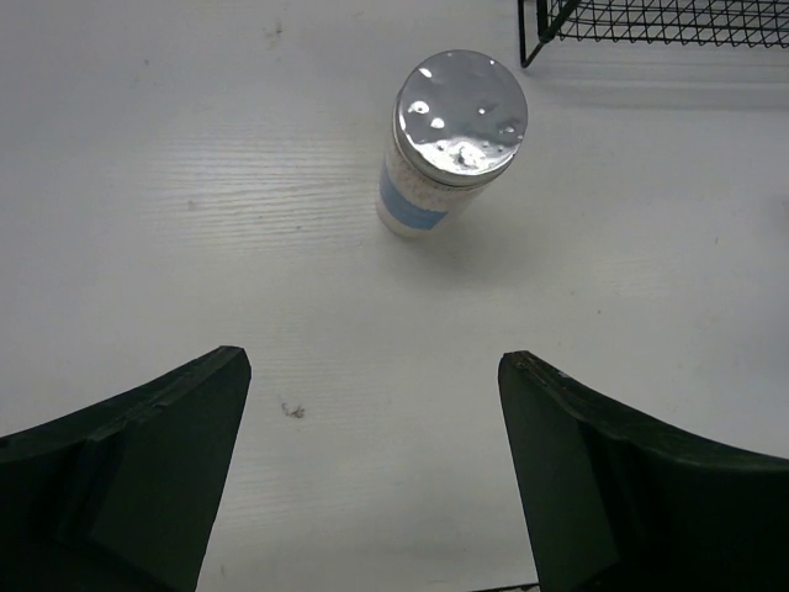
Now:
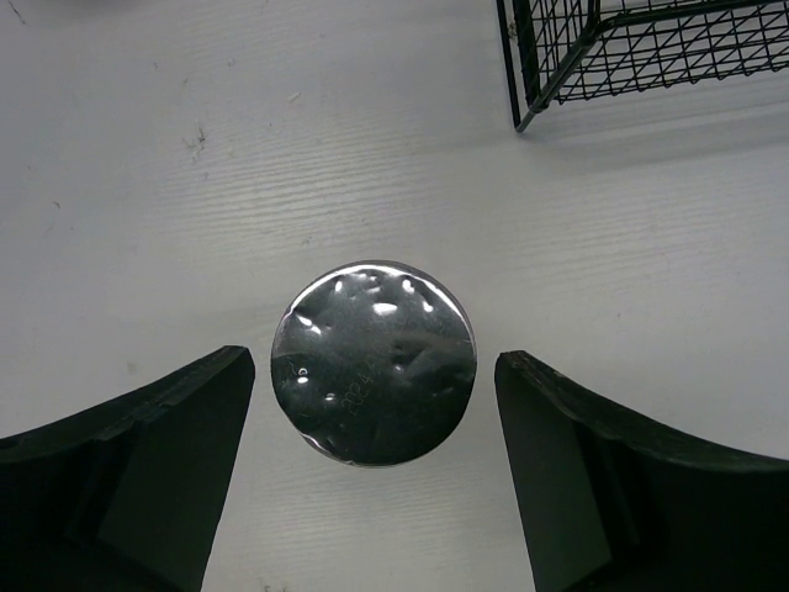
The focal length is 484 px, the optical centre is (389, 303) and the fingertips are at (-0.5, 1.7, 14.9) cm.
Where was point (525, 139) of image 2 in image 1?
[529, 76]
